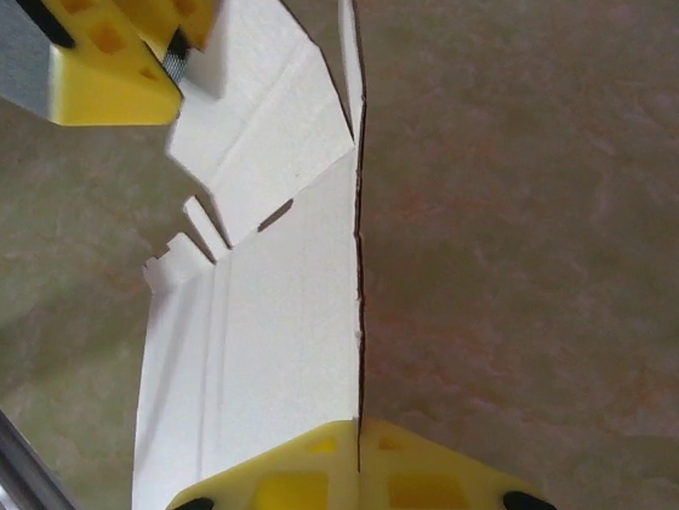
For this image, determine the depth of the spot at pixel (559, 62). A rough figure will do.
Close to 39 cm.
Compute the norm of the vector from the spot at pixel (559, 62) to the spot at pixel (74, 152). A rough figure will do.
Estimated: 48 cm.
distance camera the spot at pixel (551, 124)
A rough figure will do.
The spot at pixel (551, 124) sits about 38 cm away.
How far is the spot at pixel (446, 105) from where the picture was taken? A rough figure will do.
Looks like 41 cm.
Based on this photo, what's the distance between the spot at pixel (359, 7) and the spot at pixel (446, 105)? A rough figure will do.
Estimated: 15 cm.
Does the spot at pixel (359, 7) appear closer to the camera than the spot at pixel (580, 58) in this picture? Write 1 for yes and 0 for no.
0
